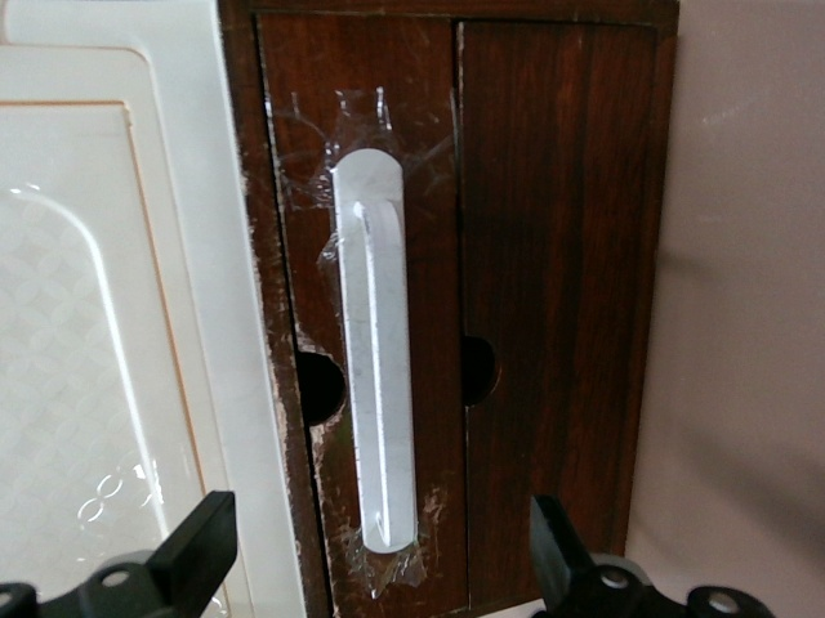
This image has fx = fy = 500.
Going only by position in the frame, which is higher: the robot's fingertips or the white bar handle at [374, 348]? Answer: The white bar handle at [374, 348] is higher in the frame.
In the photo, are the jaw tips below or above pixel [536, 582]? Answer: The jaw tips appear above pixel [536, 582] in the photo.
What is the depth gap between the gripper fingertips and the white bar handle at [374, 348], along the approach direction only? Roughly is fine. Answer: 0.05 m from the fingertips.
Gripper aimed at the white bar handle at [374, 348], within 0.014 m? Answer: no
